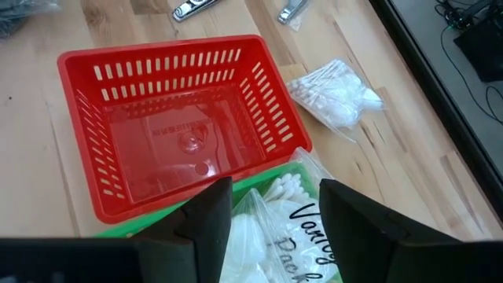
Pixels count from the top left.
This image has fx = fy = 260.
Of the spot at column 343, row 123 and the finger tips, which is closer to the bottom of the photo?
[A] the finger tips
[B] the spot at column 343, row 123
[A] the finger tips
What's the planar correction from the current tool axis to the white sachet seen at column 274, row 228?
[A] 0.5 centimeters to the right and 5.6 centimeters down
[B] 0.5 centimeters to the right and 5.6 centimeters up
[A] 0.5 centimeters to the right and 5.6 centimeters down
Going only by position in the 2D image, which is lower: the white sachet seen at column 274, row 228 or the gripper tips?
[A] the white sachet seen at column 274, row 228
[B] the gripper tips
[A] the white sachet seen at column 274, row 228
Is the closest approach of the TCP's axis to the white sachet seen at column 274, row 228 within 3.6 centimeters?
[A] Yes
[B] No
[B] No
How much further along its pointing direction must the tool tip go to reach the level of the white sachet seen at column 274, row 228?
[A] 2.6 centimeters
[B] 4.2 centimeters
[B] 4.2 centimeters
